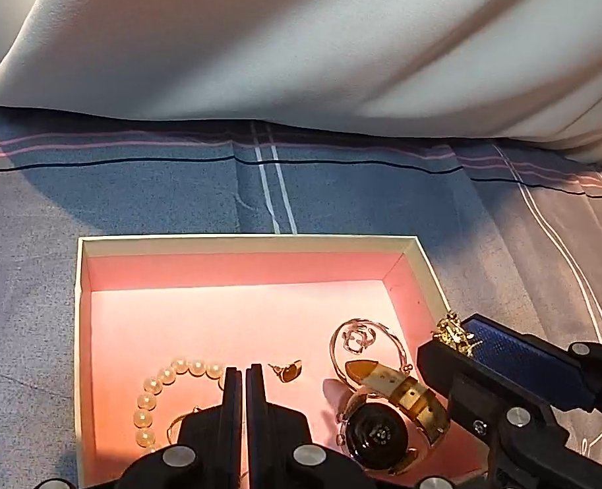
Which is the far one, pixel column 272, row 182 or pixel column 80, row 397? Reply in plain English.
Pixel column 272, row 182 is deeper.

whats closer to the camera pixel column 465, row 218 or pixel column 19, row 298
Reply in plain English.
Should be pixel column 19, row 298.

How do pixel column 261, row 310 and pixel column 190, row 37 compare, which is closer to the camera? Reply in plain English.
Pixel column 190, row 37.

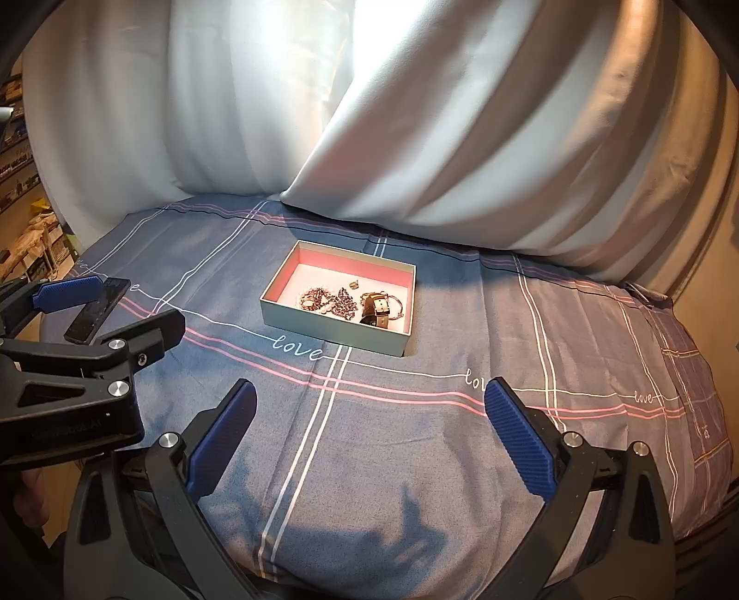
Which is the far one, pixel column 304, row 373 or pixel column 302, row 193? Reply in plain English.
Pixel column 302, row 193 is deeper.

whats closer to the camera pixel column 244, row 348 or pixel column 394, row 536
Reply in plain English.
Should be pixel column 394, row 536.

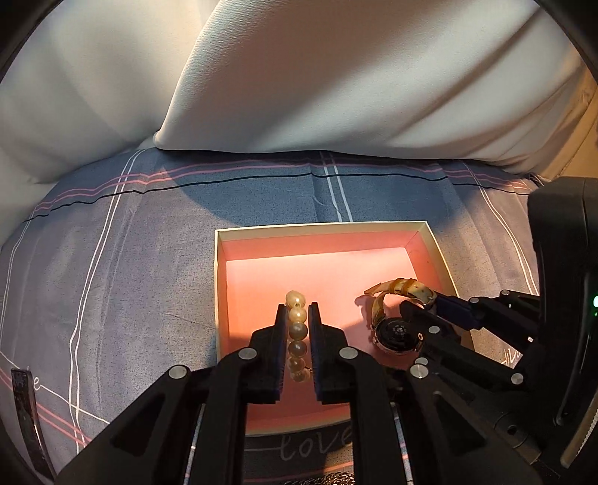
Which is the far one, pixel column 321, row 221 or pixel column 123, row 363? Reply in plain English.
Pixel column 321, row 221 is deeper.

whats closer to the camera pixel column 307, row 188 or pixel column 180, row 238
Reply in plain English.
Should be pixel column 180, row 238.

